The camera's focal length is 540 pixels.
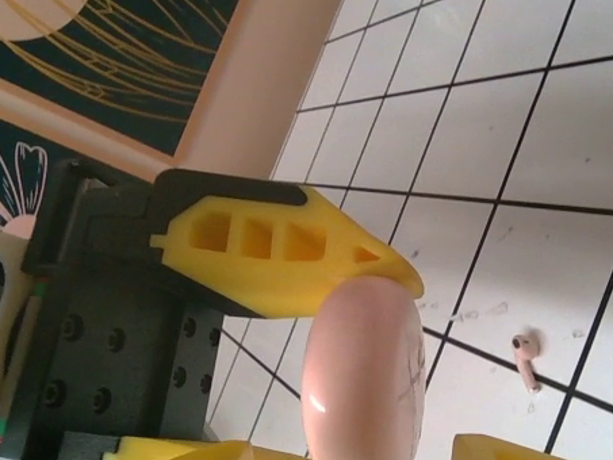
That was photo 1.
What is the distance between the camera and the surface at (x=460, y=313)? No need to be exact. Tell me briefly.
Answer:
Maybe 0.35 meters.
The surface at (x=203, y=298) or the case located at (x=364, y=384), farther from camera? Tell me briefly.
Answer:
The surface at (x=203, y=298) is further.
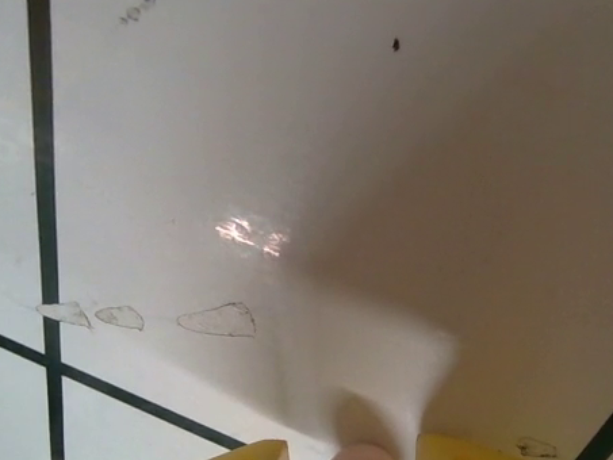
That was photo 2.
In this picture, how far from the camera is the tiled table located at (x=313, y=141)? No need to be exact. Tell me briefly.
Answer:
Estimated at 0.07 meters.
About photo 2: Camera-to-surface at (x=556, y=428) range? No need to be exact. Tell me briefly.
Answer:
I'd estimate 0.08 meters.
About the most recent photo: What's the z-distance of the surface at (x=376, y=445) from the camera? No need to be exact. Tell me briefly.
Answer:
Its depth is about 0.09 meters.
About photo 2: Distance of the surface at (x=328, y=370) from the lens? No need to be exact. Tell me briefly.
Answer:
Looks like 0.09 meters.
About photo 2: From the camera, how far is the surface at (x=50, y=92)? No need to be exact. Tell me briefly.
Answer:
Depth: 0.08 meters.
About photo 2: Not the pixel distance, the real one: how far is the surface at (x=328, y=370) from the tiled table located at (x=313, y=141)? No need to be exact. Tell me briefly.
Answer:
Best guess: 0.04 meters.
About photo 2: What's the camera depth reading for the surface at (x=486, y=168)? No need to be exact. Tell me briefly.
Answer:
Estimated at 0.07 meters.
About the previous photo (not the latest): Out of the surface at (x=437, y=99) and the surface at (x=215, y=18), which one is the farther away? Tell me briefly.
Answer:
Farther: the surface at (x=215, y=18)
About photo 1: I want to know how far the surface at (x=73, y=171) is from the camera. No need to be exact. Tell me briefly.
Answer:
Roughly 0.15 meters.
